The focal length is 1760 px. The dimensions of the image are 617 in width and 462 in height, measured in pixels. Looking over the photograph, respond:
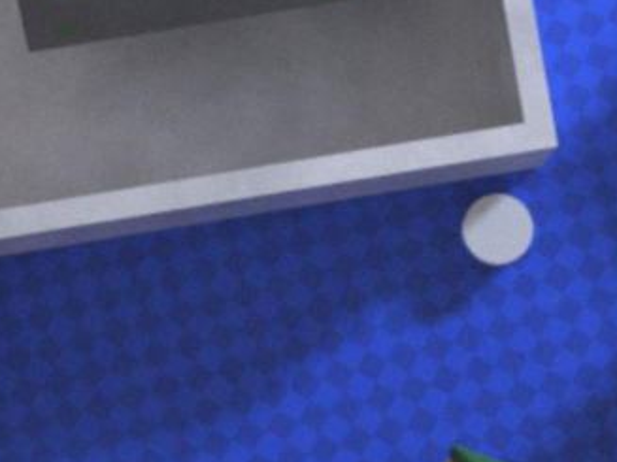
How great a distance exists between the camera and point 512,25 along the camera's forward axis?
28.68 inches

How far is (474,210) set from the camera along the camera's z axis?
2.565 ft

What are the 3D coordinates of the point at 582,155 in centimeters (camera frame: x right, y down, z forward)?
(12.5, -3.4, 79.8)

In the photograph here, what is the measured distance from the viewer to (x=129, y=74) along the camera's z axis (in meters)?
0.81

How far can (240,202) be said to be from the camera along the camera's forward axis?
74.3 centimetres

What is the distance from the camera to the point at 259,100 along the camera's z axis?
80.3cm

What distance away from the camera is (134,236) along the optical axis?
80.3 centimetres

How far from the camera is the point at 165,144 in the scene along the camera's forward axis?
0.80 metres

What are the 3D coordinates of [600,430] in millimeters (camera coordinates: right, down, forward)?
(131, 90, 788)

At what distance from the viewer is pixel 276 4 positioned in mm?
709

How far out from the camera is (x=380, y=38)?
0.80 m

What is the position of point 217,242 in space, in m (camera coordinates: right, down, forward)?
(-0.041, 0.005, 0.802)
